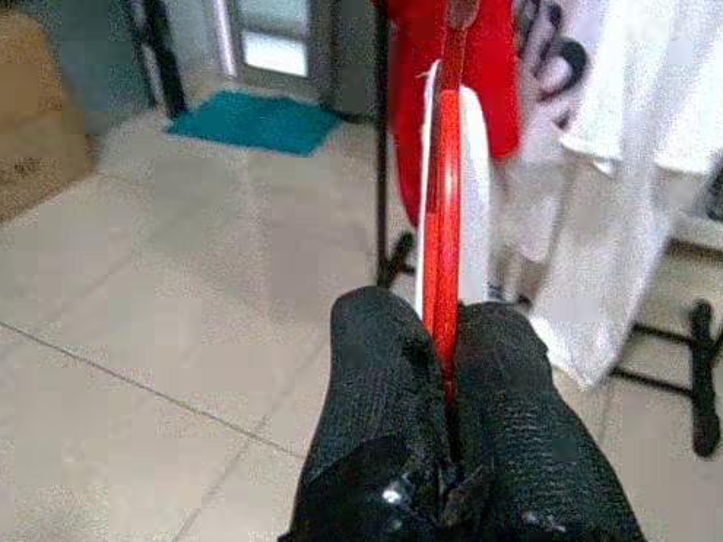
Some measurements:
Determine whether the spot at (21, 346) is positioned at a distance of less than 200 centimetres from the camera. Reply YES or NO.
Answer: YES.
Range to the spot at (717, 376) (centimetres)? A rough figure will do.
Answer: 106 centimetres.
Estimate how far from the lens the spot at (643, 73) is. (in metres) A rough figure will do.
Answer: 0.68 metres.
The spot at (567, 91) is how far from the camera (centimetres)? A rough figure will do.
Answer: 71 centimetres.
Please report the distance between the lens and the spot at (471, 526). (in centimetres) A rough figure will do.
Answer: 6 centimetres.
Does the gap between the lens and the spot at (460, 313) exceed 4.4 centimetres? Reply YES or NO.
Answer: YES.
